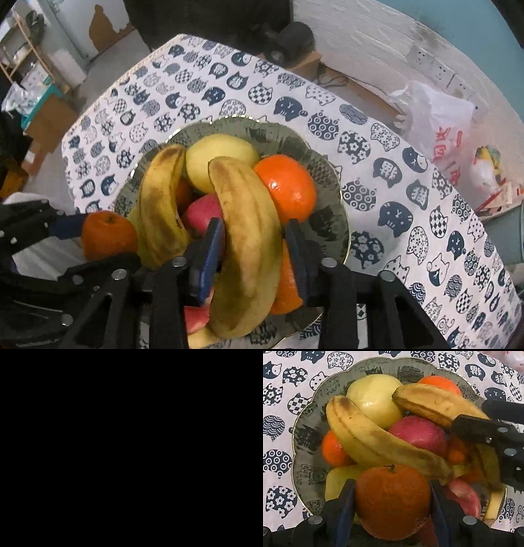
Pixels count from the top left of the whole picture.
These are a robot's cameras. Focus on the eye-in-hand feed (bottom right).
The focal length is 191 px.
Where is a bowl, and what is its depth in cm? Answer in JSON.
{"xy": [299, 442], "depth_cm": 17.8}
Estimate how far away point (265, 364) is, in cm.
24.5
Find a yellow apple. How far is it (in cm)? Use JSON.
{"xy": [373, 398], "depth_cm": 19.4}
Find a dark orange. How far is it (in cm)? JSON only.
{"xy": [392, 501], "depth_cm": 9.3}
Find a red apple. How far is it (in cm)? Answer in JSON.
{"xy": [417, 433], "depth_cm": 18.0}
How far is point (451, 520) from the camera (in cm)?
7.8
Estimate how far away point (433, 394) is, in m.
0.167
